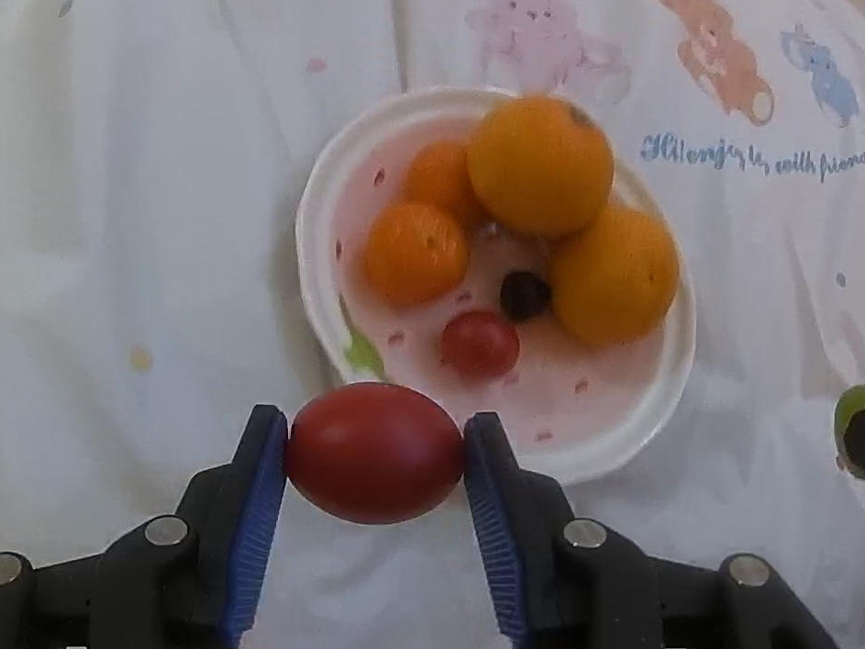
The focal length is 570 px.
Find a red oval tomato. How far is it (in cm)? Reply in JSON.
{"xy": [374, 467], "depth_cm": 10.8}
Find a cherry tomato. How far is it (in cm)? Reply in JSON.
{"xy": [481, 343], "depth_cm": 22.6}
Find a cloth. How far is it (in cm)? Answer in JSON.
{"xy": [185, 151], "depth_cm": 24.2}
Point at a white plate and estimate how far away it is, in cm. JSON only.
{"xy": [635, 428], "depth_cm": 22.5}
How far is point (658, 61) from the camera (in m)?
0.34
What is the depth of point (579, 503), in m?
0.23
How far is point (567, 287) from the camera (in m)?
0.23
